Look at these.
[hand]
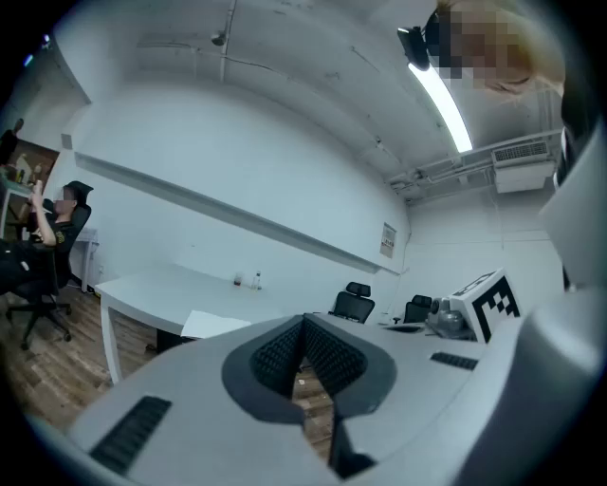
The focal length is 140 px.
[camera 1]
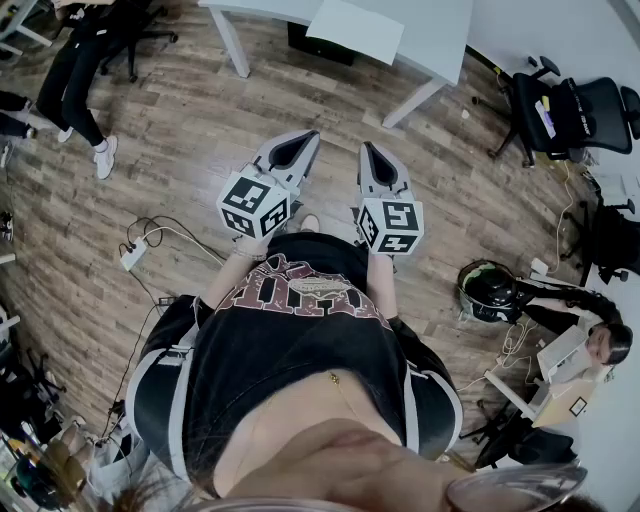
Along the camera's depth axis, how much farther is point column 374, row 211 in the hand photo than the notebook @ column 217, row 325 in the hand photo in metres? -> 1.59 meters
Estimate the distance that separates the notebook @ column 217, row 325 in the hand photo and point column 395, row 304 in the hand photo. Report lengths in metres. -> 2.87 meters
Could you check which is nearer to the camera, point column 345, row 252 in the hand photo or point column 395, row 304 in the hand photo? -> point column 345, row 252 in the hand photo
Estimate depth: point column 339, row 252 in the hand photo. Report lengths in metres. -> 1.96 meters
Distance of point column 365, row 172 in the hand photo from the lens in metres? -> 2.09 meters
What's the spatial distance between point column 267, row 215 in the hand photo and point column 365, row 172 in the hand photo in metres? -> 1.78 meters
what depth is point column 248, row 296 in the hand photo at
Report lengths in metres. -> 1.09 meters
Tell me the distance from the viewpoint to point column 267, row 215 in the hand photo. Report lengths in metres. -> 1.42 meters
